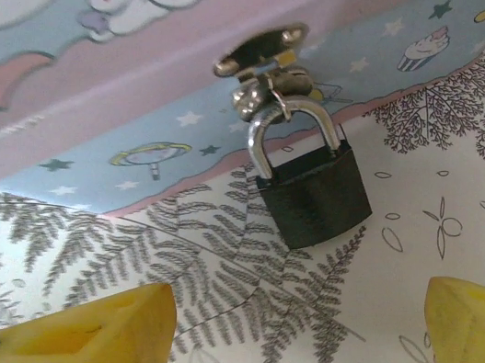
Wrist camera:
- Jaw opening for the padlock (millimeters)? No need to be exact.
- roughly 31 millimeters
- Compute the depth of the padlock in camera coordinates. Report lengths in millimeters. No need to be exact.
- roughly 114 millimeters
